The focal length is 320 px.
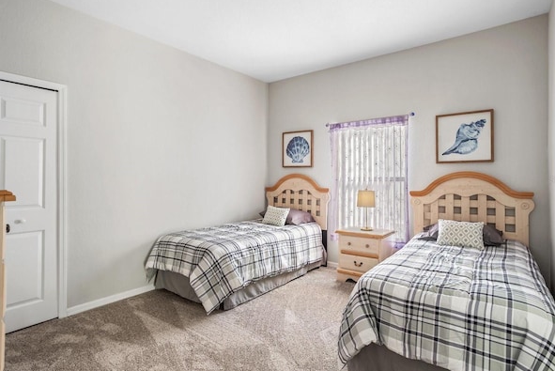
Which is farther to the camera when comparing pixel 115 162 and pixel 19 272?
pixel 115 162

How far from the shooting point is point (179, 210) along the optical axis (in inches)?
149

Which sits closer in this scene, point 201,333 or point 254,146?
point 201,333

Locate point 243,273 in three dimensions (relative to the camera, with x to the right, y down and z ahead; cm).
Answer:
(-32, 83, 303)

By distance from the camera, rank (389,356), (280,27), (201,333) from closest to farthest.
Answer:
(389,356), (201,333), (280,27)

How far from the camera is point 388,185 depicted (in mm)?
3839

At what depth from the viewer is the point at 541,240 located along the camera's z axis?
2915 millimetres

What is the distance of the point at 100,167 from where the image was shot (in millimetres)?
3104

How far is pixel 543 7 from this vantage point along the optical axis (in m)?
2.74

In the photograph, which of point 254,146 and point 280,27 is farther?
point 254,146

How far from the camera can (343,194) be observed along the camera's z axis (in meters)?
4.24

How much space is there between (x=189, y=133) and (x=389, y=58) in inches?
102

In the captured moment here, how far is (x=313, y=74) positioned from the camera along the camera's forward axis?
450 cm

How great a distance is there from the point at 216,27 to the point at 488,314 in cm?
321

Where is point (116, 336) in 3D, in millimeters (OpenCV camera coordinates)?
(-1221, 1151, 2489)

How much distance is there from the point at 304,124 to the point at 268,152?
79 centimetres

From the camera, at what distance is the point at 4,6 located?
2.50m

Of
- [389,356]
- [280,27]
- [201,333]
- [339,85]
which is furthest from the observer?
[339,85]

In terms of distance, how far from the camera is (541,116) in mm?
2902

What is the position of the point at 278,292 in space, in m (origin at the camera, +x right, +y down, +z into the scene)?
(0.01, 1.13, 3.39)

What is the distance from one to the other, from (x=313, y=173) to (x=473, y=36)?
2.42m

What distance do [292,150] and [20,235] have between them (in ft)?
10.6

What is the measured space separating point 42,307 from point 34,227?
68cm
